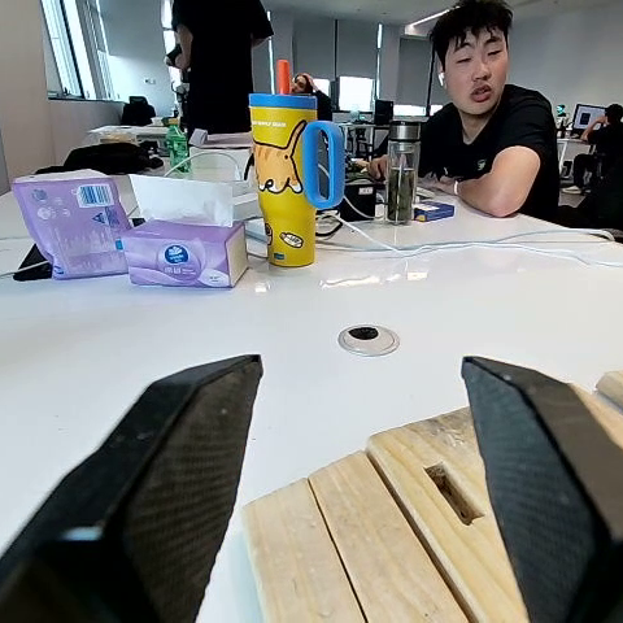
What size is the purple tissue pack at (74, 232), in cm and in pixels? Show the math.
True size ≈ 11.6 cm
Edges: (68, 173), (79, 276)
Apparent size = √((79 - 68)² + (276 - 173)²) = 104 px
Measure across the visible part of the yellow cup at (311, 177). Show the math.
True size ≈ 11.1 cm
Edges: (259, 181), (343, 175)
Apparent size = √((343 - 259)² + (181 - 175)²) = 84 px
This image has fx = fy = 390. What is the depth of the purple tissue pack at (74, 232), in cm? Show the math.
Distance = focal length · true size / apparent size = 390 · 11.6 / 104 = 43.5 cm
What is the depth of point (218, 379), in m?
0.078
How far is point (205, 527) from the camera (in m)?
0.071
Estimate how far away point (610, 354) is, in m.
0.365
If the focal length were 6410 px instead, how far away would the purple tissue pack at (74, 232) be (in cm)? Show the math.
Distance = focal length · true size / apparent size = 6410 · 11.6 / 104 = 715.0 cm
